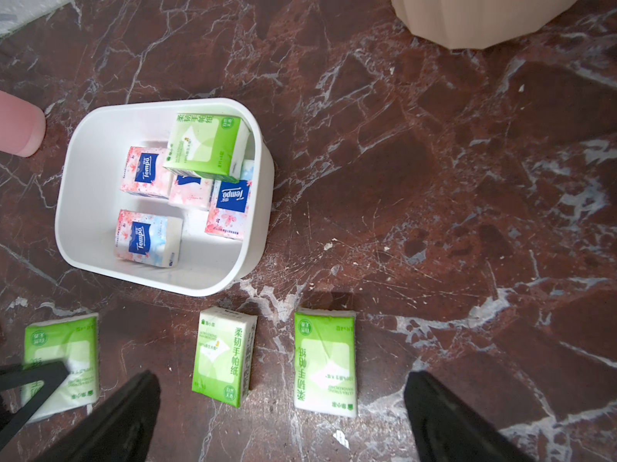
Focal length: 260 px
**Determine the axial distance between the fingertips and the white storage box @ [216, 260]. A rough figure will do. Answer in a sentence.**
For the fingertips to be even with the white storage box @ [216, 260], the arm must advance 7 inches.

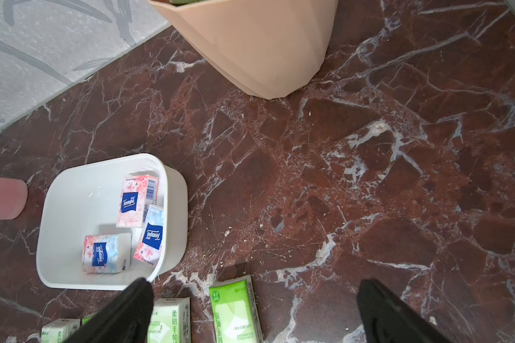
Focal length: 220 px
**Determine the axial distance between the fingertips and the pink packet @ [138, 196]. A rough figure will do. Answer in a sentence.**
For the fingertips to be even with the pink packet @ [138, 196], the arm must advance 8 inches.

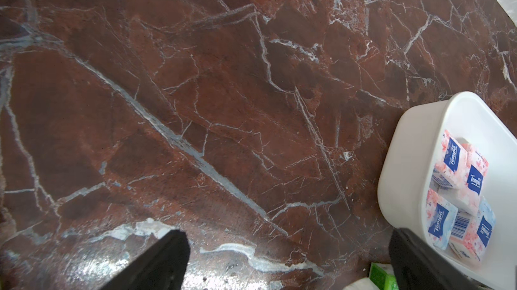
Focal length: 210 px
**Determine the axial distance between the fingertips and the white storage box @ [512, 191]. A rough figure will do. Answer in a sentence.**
For the fingertips to be even with the white storage box @ [512, 191], the arm must advance 7 inches.

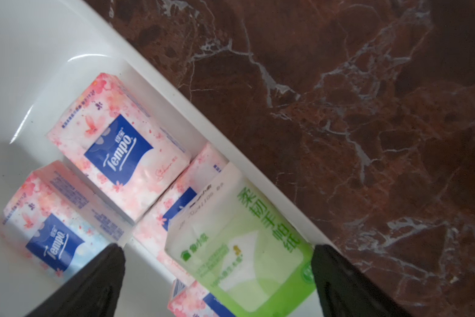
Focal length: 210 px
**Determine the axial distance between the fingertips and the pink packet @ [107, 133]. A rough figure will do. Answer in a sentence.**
For the fingertips to be even with the pink packet @ [107, 133], the arm must advance 2 inches.

